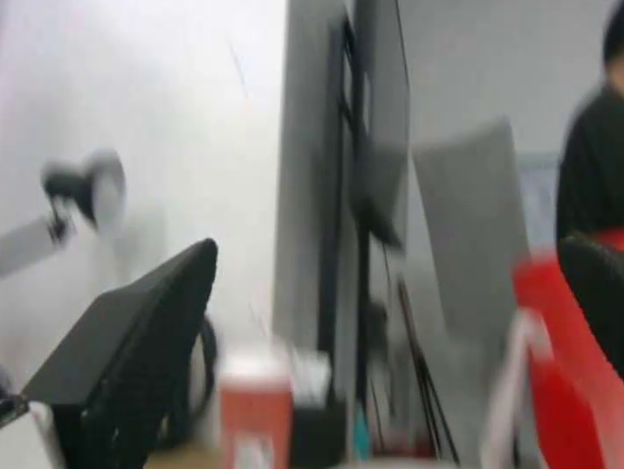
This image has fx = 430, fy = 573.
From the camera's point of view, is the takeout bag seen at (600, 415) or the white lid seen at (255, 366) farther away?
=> the white lid
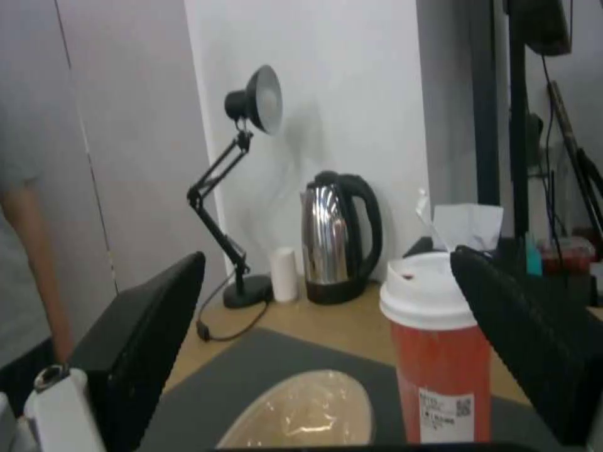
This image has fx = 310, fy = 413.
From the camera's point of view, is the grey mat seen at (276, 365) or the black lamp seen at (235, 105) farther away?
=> the black lamp
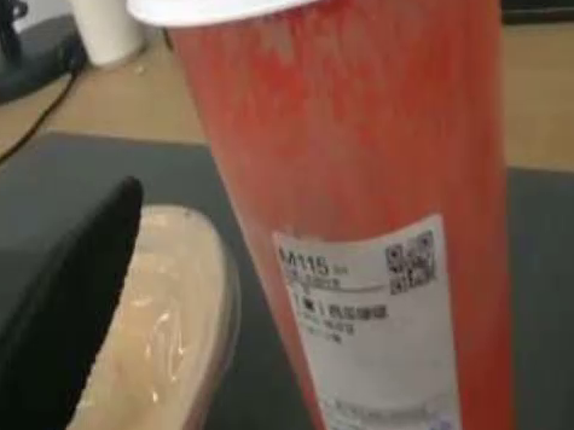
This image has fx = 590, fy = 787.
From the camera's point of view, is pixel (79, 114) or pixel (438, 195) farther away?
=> pixel (79, 114)
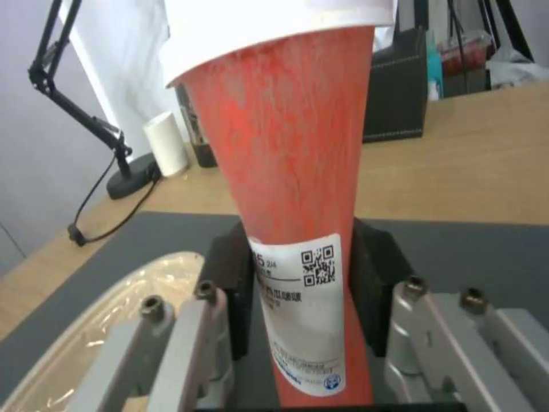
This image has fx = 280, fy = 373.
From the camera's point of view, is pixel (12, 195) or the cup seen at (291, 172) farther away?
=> pixel (12, 195)
